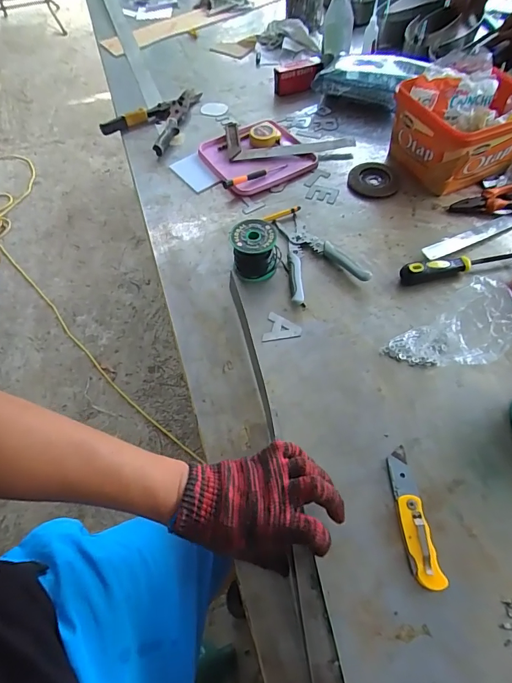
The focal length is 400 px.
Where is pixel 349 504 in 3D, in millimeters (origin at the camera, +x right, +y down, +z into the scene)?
(107, 186, 455)

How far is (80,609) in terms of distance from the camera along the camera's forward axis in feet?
1.246

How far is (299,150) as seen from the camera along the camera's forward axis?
80.5 cm

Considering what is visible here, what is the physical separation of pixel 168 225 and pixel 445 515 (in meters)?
0.613

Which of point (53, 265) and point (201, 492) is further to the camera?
point (53, 265)

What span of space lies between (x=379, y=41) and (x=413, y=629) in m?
1.276

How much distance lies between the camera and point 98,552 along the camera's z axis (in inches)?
17.08

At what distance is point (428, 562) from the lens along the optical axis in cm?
41.0

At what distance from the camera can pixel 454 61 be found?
0.698 metres

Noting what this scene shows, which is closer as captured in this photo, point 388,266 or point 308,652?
point 308,652

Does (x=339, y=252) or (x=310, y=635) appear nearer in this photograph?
(x=310, y=635)

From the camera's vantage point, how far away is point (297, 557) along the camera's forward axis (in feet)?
1.391

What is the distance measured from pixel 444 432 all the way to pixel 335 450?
13.8 centimetres

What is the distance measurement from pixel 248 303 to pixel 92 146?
1978 millimetres

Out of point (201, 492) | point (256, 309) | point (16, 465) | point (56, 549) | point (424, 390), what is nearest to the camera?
point (16, 465)

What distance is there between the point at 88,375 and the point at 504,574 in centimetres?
133.2

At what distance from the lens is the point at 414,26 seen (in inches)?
39.65

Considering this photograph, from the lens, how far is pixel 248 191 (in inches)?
29.56

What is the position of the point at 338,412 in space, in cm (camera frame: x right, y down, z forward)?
(10.5, 9.1, 51.1)

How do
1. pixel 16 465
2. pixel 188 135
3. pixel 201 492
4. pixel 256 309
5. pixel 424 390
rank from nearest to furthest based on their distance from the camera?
pixel 16 465, pixel 201 492, pixel 424 390, pixel 256 309, pixel 188 135

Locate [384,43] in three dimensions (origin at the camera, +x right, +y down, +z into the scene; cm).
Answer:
(34.5, -80.1, 107.4)

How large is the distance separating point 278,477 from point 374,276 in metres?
0.382

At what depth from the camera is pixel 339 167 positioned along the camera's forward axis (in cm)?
79.2
